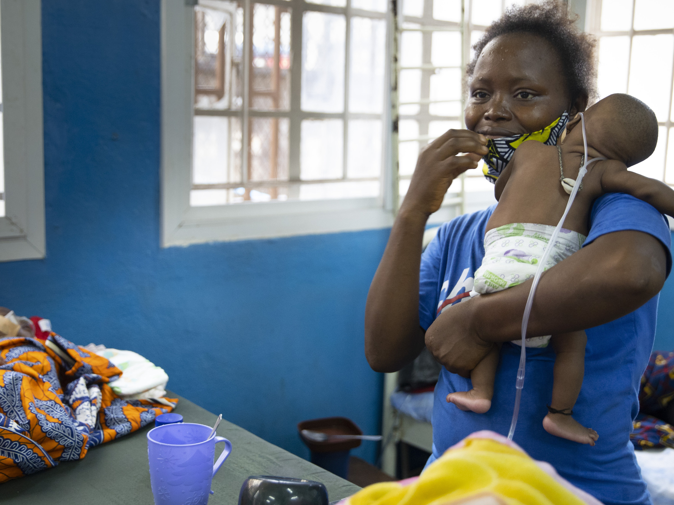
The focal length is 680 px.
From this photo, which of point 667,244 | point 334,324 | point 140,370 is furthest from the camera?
point 334,324

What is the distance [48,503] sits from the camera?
1284 mm

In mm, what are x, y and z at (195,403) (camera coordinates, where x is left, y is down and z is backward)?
(514, 546, -2495)

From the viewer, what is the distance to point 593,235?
102 cm

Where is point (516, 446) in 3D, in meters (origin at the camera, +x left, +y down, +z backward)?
(-0.17, 0.18, -0.65)

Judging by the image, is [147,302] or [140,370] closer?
[140,370]

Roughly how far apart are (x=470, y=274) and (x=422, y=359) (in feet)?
6.47

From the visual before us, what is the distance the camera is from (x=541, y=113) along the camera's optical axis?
122cm

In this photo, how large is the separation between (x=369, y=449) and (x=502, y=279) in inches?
91.2

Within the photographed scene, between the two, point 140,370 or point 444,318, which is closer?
point 444,318

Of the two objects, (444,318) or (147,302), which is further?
(147,302)

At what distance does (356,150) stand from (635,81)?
1653mm

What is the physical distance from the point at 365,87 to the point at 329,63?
0.22 meters

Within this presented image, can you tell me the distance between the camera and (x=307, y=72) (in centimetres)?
287

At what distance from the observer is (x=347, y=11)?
2924 mm

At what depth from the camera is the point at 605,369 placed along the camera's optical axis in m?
1.09

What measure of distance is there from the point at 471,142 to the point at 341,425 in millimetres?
2018

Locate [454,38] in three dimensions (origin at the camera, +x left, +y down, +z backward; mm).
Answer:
(-587, -1072, -3399)

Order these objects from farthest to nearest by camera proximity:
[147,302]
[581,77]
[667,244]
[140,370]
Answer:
[147,302], [140,370], [581,77], [667,244]

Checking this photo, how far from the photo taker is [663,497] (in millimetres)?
2162

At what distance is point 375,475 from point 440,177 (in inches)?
84.0

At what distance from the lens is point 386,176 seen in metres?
3.15

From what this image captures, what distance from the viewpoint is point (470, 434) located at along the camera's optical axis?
107 cm
